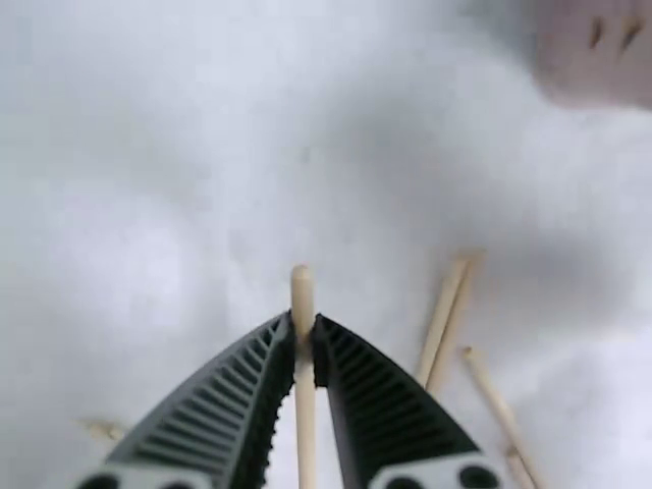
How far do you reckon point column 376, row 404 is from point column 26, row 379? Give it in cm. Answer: Approximately 17.3 centimeters
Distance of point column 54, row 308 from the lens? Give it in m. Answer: Approximately 0.180 meters
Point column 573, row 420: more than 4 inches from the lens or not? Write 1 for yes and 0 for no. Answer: 1
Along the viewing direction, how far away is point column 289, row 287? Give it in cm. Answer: Approximately 17.2 centimeters
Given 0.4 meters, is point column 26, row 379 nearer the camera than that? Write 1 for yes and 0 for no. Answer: 1
